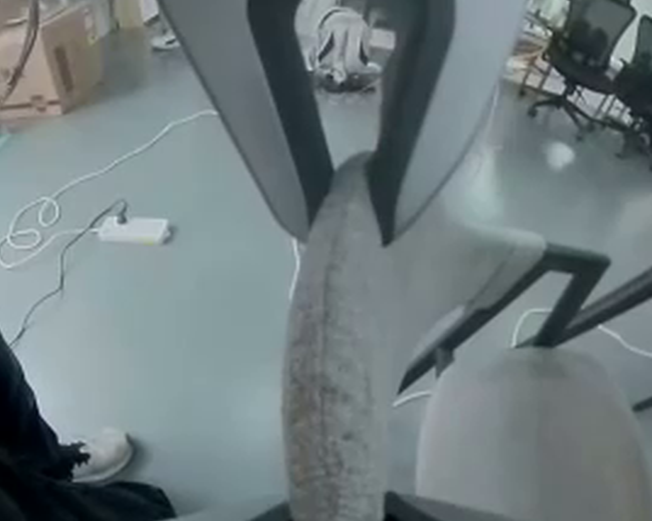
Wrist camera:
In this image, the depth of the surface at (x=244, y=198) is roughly 133 cm.
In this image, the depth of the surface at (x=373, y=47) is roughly 220 cm.
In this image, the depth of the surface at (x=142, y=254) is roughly 111 cm.
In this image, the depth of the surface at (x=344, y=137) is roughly 173 cm.
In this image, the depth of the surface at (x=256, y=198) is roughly 133 cm.
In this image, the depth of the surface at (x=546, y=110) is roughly 263 cm.
